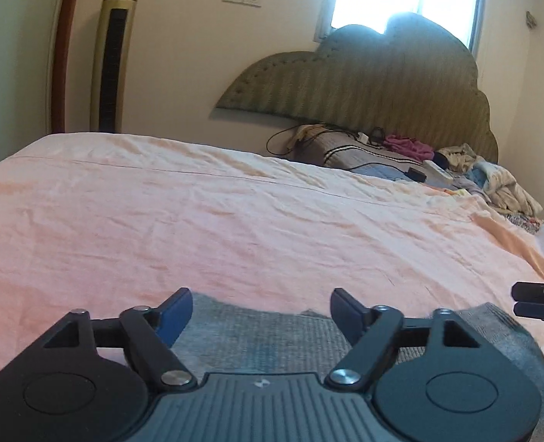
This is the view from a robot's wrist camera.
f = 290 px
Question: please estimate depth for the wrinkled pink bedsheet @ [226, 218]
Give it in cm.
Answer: Roughly 34.7 cm from the viewpoint.

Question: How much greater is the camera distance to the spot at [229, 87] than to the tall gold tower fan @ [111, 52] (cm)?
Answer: That's about 36.1 cm.

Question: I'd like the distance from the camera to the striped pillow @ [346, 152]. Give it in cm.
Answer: Somewhere near 94.4 cm.

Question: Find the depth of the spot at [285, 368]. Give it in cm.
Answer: It's about 18.3 cm away.

